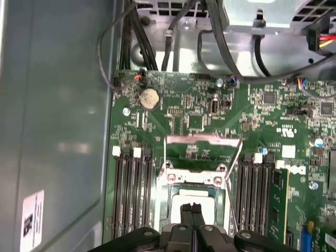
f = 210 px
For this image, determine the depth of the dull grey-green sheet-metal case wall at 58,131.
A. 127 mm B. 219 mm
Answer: A.
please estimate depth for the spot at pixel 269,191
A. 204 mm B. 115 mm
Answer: A.
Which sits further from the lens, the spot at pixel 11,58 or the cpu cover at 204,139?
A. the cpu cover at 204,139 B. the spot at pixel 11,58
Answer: A.
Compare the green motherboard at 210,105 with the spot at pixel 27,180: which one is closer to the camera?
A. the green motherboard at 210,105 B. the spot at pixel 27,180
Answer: B.
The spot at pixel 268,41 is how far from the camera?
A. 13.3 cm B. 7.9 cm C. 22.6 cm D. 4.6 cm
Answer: C.
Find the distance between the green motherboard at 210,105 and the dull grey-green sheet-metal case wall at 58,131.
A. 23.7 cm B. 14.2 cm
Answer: B.
